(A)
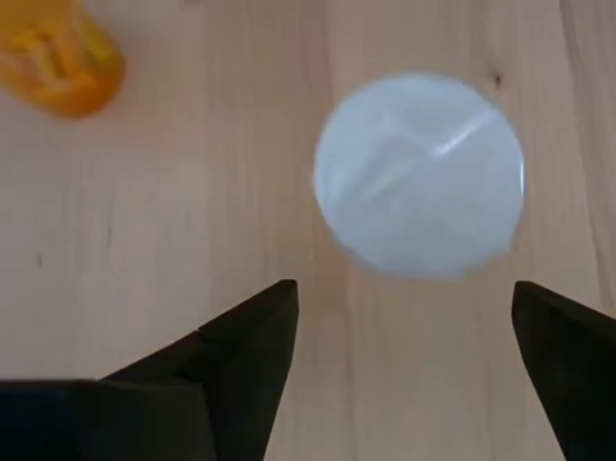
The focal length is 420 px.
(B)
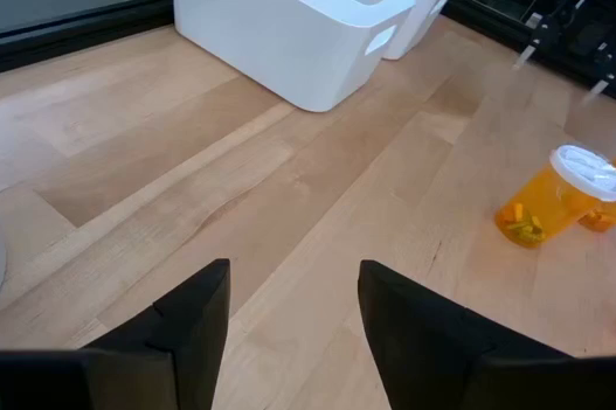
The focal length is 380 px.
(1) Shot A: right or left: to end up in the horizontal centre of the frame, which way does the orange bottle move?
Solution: Right.
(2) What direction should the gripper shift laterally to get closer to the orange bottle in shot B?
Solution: Right.
